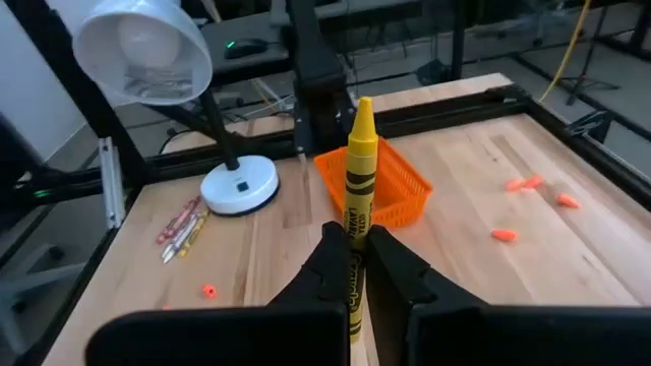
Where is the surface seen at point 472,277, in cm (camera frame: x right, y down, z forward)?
(15.6, 10.5, 36.5)

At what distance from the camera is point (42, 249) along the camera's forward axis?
1687mm

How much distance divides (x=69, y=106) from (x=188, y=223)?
302.9 centimetres

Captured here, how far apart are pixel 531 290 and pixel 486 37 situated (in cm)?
370.4

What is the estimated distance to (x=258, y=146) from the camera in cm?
60.7

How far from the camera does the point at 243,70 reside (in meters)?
0.915

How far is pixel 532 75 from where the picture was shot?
254.9cm

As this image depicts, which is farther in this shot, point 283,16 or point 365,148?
point 283,16

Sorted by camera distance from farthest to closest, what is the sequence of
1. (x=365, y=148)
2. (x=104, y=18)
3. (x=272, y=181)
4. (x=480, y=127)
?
1. (x=480, y=127)
2. (x=272, y=181)
3. (x=104, y=18)
4. (x=365, y=148)

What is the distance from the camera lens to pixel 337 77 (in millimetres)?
518

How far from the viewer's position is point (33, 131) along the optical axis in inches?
93.34

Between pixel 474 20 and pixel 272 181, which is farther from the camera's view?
pixel 474 20

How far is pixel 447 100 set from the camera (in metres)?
0.659

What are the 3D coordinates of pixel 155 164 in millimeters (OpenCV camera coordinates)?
(-341, -36, 633)

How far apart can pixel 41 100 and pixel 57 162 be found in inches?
18.81

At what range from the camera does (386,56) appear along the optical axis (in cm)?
332.0

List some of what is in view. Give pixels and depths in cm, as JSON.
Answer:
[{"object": "yellow crayon", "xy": [358, 183], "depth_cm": 9.6}]

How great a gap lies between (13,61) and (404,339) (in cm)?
320.8
